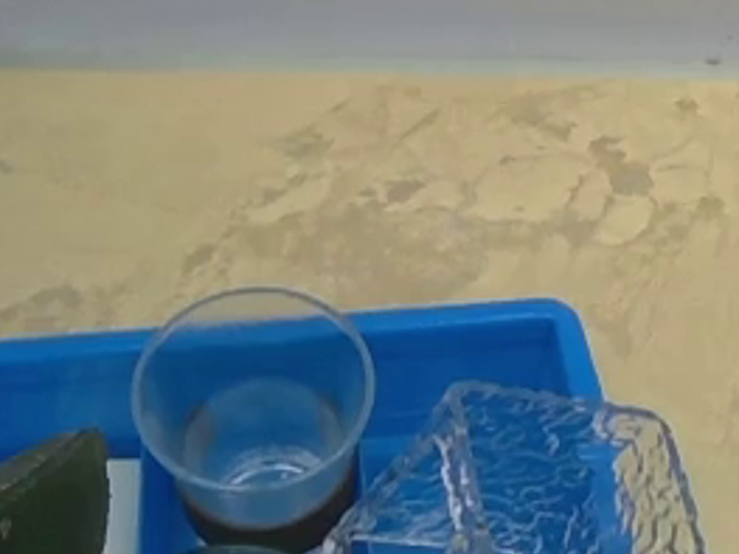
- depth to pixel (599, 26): 670 mm
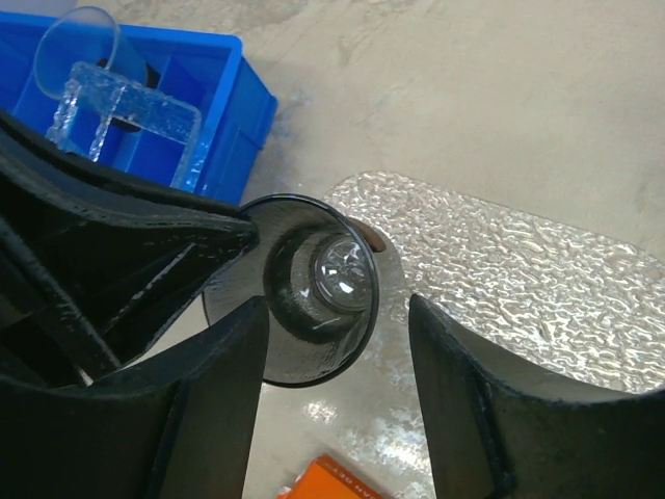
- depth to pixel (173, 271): 154 mm
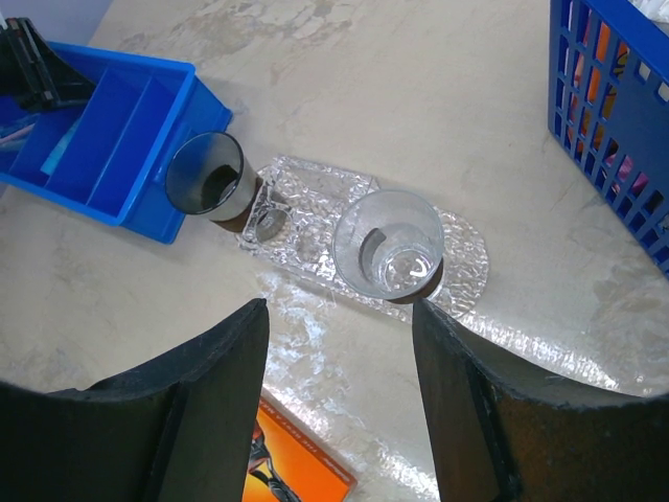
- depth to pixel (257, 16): 562 mm
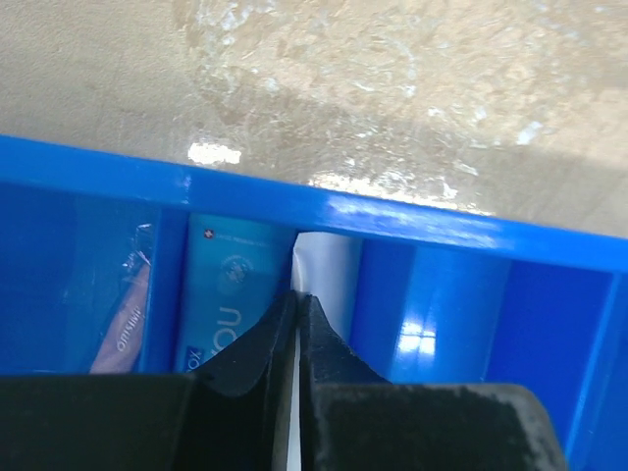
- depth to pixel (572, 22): 190 mm
